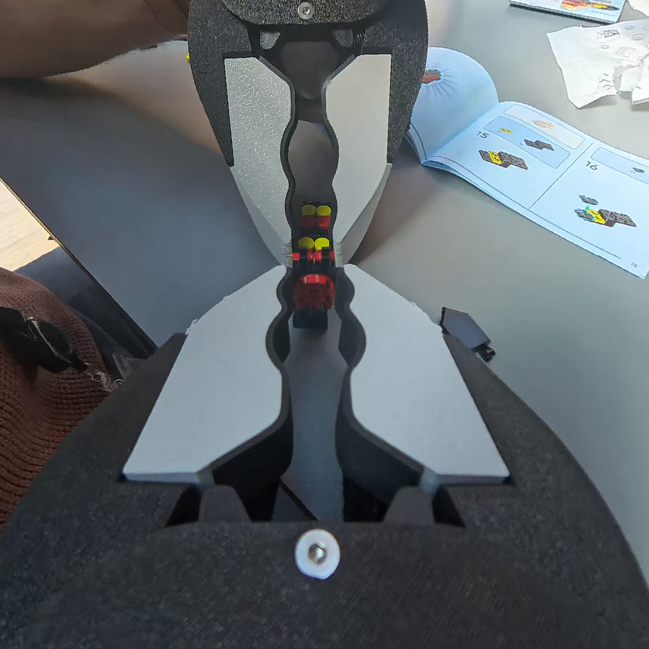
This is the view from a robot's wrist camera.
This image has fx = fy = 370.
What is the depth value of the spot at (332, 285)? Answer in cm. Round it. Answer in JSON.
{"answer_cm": 14}
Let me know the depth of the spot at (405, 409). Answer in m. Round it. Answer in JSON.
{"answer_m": 0.08}
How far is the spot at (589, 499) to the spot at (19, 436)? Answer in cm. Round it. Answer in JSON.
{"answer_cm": 19}
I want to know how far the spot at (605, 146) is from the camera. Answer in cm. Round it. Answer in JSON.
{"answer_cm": 24}
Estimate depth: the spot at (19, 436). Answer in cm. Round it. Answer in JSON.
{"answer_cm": 15}
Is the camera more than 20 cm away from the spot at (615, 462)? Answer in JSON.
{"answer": false}
